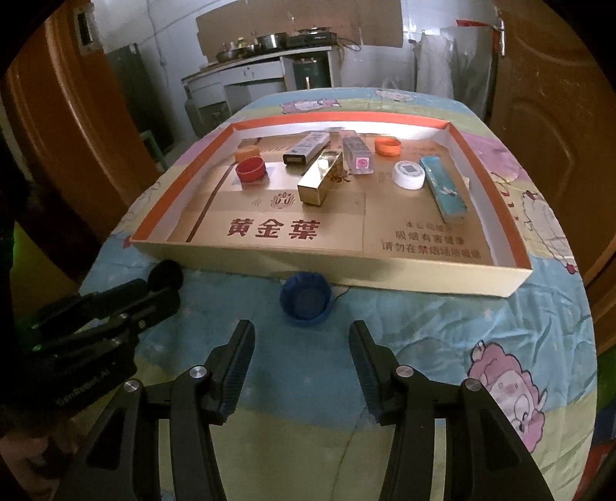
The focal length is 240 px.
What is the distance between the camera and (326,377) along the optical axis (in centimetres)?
11.6

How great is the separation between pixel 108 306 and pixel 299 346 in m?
0.146

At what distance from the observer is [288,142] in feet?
0.903

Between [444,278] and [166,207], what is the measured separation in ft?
0.782

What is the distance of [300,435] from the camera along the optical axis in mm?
98

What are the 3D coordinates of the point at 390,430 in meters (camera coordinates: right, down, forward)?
(0.043, 0.083, 0.092)

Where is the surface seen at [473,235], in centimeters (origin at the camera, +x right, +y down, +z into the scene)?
(13.3, -2.2, 15.2)

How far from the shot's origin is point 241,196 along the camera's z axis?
213mm

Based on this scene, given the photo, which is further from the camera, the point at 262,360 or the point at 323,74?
the point at 323,74

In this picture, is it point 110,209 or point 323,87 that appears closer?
point 110,209

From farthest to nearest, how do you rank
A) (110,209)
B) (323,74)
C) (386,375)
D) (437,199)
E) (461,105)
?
(323,74)
(461,105)
(110,209)
(437,199)
(386,375)

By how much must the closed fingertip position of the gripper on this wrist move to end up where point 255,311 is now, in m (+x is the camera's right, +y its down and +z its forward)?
(-0.032, -0.006, 0.016)

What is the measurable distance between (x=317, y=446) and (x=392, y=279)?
0.328ft

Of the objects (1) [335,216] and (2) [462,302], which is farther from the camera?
(1) [335,216]

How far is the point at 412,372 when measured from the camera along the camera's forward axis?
7.3 cm

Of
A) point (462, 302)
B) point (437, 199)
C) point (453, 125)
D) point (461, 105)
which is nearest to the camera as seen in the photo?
point (462, 302)

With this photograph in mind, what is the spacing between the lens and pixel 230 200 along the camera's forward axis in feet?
0.700

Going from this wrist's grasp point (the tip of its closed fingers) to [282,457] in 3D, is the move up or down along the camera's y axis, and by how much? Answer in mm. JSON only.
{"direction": "down", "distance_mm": 62}

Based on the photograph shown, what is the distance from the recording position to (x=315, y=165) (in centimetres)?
19.1

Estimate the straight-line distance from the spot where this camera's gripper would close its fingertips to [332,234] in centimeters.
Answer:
7.5

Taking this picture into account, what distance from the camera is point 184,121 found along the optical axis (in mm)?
2120

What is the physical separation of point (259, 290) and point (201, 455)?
0.385ft

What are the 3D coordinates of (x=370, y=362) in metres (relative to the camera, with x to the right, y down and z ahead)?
(0.025, 0.038, 0.082)

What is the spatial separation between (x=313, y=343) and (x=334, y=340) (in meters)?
0.012

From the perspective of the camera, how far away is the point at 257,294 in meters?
0.153

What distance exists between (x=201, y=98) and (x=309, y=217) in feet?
6.635

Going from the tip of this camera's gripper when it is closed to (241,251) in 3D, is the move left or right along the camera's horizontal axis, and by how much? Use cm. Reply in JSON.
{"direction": "left", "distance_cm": 3.8}
